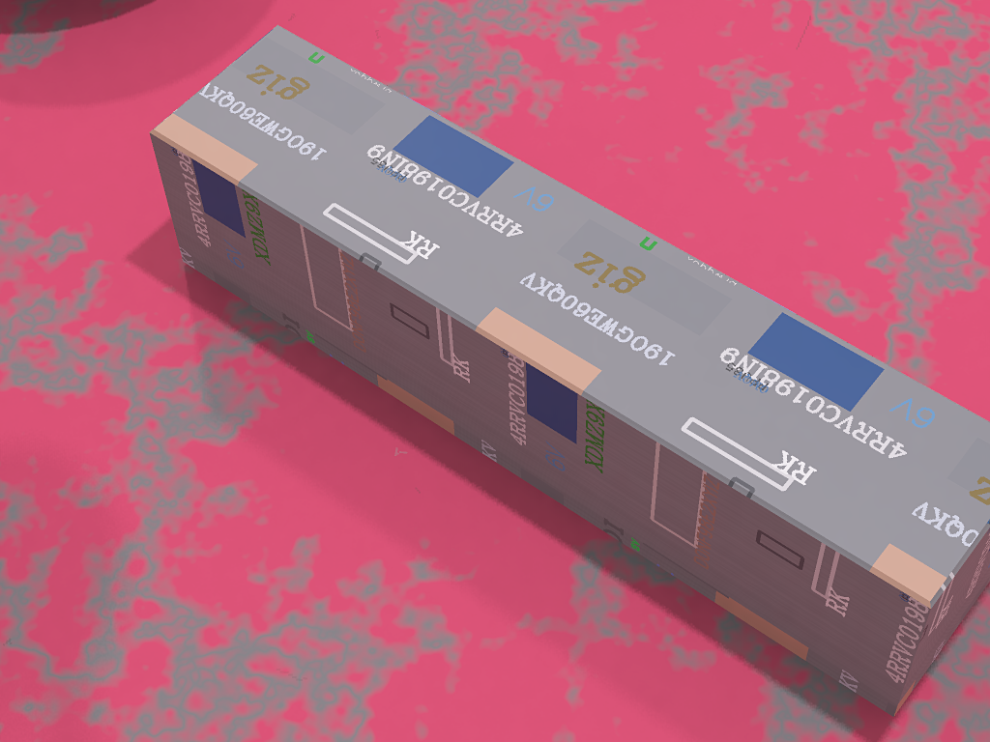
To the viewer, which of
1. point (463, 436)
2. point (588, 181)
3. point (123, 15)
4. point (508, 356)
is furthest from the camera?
point (123, 15)

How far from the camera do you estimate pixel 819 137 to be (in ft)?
1.519

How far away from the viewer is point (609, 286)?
0.376 metres

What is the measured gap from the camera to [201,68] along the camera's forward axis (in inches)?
19.05

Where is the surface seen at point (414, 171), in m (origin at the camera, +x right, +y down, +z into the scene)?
(-0.018, -0.044, 0.397)

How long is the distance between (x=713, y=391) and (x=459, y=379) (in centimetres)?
5.9

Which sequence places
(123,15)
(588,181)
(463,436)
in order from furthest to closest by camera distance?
(123,15) → (588,181) → (463,436)

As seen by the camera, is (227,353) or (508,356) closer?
(508,356)

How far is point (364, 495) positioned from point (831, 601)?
0.108m

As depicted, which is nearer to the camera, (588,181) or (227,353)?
(227,353)

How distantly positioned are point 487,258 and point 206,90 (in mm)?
82

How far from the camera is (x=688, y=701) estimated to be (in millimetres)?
372

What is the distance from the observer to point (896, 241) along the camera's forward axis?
0.442 metres

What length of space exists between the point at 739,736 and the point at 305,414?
4.83 inches

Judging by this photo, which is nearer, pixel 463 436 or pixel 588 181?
pixel 463 436

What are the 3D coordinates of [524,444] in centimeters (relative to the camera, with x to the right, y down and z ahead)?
(0.6, 1.6, 39.2)

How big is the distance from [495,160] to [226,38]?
125mm

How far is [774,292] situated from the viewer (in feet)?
1.424

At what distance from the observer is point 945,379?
0.418 m

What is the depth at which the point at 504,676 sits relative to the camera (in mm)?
377

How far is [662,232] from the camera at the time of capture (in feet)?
1.463

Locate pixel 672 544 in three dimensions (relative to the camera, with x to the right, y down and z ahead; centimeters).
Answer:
(3.7, 3.6, 37.9)

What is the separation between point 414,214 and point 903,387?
0.357 ft
